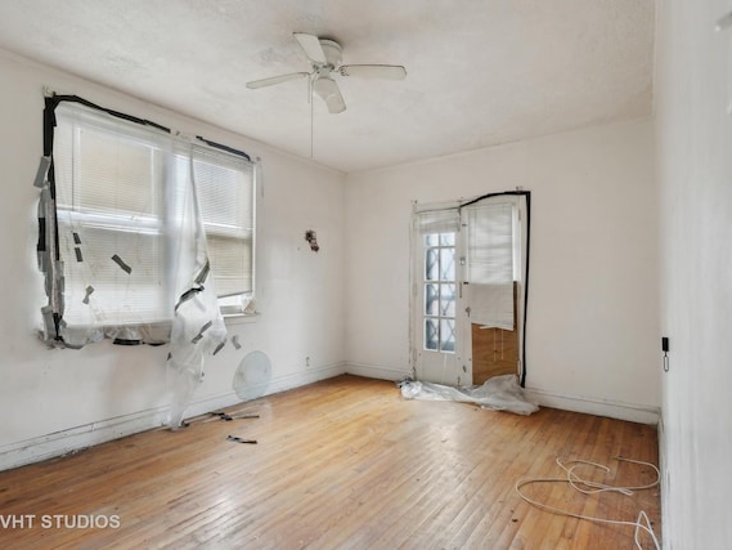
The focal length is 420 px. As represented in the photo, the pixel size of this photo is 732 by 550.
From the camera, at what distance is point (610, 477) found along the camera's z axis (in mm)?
2855

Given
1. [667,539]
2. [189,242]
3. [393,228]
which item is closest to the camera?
[667,539]

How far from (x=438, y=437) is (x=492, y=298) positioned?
71.8 inches

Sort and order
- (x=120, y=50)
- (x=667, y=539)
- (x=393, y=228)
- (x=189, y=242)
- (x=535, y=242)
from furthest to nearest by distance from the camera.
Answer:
(x=393, y=228) → (x=535, y=242) → (x=189, y=242) → (x=120, y=50) → (x=667, y=539)

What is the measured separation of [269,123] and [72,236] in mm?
2000

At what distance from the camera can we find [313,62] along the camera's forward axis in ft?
8.81

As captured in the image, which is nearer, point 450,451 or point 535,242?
point 450,451

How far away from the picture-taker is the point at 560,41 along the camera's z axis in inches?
108

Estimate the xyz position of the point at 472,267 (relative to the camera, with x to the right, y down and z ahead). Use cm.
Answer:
(122, -9, 488)

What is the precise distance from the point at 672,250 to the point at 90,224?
145 inches

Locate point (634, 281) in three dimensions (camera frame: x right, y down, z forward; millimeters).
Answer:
(2494, 60, 4002)

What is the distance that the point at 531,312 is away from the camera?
4540 mm

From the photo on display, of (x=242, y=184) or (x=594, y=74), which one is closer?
(x=594, y=74)

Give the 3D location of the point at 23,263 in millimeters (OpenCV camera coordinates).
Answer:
(-2393, -81, 2827)

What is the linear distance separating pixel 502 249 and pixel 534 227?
1.30ft

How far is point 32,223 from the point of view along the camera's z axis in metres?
2.88

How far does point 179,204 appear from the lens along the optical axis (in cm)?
376

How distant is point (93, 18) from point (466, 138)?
11.2 ft

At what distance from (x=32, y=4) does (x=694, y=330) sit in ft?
11.2

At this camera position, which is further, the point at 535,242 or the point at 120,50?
the point at 535,242

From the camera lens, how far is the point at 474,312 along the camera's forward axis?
16.0ft

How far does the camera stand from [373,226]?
569cm

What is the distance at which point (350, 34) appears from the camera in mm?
2627
